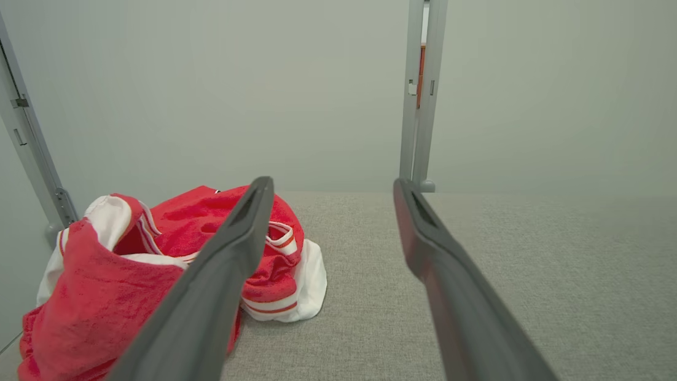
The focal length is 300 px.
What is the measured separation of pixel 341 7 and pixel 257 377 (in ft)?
2.222

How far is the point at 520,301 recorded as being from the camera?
28.1cm

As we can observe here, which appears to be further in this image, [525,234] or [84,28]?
[84,28]

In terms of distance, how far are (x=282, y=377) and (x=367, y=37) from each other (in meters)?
0.657

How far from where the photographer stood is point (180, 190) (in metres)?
0.830

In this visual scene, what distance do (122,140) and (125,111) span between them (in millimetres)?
83

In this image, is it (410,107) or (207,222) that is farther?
(410,107)

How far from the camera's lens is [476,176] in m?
0.805

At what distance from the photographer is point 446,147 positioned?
30.44 inches

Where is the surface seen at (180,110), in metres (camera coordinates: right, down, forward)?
(-0.401, -0.204, 0.728)

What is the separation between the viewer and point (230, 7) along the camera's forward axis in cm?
62.5

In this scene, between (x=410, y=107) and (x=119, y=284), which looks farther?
(x=410, y=107)

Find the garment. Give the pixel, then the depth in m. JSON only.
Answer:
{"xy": [134, 279], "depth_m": 0.183}

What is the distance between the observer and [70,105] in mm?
719

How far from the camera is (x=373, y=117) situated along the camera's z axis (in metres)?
0.740

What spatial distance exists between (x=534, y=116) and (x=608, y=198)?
1.091 ft

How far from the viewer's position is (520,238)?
0.364 m

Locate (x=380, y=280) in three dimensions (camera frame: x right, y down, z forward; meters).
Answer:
(0.042, 0.089, 0.307)
